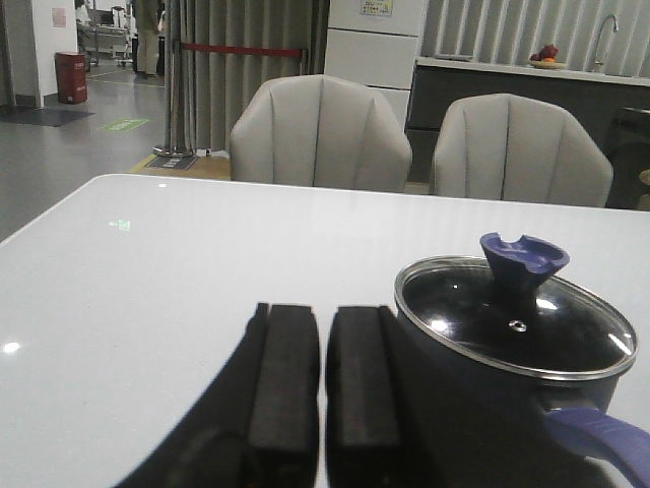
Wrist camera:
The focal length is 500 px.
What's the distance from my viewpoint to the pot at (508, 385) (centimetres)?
30.5
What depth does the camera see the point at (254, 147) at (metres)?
1.276
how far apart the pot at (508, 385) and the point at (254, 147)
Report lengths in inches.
41.5
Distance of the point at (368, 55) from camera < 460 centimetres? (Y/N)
Y.
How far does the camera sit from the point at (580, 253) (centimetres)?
73.5
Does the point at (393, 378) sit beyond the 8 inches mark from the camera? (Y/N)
N.
